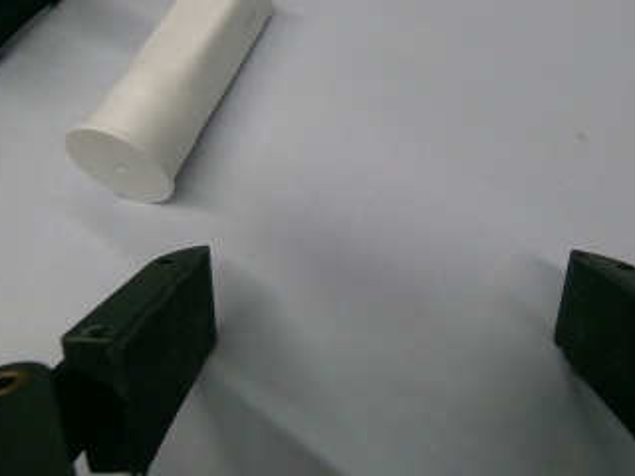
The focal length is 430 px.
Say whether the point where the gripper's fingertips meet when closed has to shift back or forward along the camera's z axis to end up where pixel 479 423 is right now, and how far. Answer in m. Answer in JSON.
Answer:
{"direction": "back", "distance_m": 0.021}

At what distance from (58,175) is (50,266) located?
0.098ft

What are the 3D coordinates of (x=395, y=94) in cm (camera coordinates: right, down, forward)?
(2.5, -4.6, 13.8)

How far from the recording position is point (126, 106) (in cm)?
10.6

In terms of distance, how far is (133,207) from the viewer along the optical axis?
4.80 inches

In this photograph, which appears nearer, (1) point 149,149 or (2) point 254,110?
(1) point 149,149

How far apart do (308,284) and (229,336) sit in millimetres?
23

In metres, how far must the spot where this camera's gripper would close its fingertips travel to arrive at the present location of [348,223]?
0.015

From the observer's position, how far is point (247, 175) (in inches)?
4.93

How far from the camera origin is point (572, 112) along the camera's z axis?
0.430 feet

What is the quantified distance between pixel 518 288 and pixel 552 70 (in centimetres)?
8.3

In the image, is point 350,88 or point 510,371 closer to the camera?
point 510,371

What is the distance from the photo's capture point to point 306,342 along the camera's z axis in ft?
0.332

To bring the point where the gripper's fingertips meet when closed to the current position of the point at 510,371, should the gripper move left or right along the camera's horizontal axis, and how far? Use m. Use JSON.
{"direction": "right", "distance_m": 0.029}

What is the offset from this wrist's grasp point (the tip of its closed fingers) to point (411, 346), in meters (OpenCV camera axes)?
(0.007, 0.017, -0.012)

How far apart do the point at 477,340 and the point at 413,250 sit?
0.088 ft

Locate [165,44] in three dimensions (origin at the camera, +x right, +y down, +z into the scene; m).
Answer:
(-0.041, -0.053, 0.120)

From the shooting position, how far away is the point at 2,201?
12.5 centimetres

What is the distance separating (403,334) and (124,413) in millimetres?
62

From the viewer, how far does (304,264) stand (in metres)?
0.111

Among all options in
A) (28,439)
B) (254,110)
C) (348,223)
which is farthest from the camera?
(254,110)

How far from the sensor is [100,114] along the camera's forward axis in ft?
0.344

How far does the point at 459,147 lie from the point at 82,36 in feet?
0.453

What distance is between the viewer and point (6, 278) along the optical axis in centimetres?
11.3

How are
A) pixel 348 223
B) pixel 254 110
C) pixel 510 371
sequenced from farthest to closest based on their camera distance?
pixel 254 110, pixel 348 223, pixel 510 371

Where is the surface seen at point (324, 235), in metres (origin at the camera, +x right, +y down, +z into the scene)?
(0.002, -0.001, 0.114)

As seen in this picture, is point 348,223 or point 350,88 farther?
point 350,88
